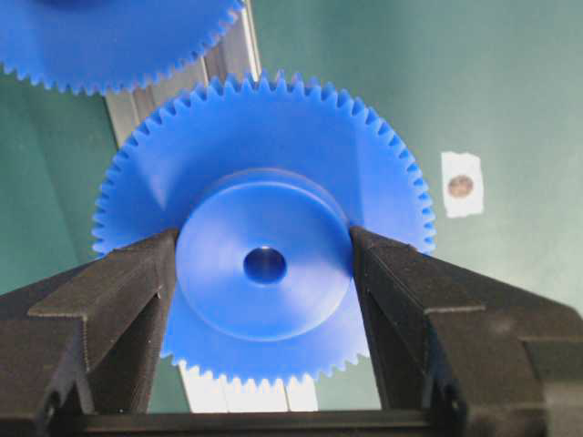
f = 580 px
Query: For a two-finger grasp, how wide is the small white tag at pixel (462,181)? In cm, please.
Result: 1.9 cm.
